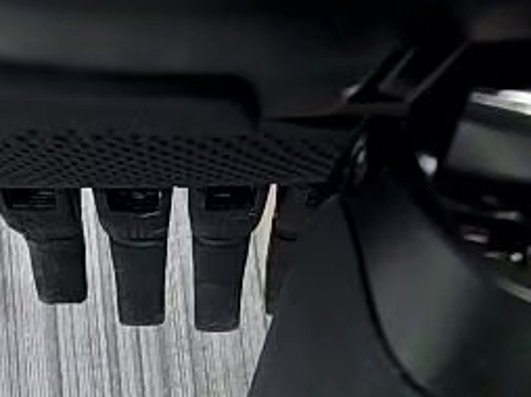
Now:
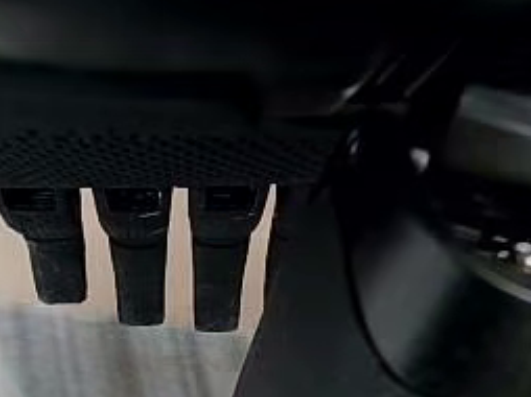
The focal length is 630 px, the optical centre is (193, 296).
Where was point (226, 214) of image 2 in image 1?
on the gripper
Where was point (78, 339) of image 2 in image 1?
hidden
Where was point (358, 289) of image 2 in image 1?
on the gripper
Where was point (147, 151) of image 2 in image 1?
on the gripper
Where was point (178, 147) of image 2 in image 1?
on the gripper
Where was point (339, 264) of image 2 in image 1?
on the gripper
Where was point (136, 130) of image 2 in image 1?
on the gripper
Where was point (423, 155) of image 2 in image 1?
on the gripper
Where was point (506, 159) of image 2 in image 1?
on the gripper
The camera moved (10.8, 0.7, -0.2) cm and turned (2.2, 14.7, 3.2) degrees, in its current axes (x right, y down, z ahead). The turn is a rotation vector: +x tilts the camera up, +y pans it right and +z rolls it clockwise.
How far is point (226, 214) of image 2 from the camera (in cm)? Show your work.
Match in image 1: it moves with the camera, so can't triangulate
Depth by eye: about 12.2 cm
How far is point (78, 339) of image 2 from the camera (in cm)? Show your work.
Match in image 1: hidden, so can't triangulate
Depth by eye: about 56.7 cm
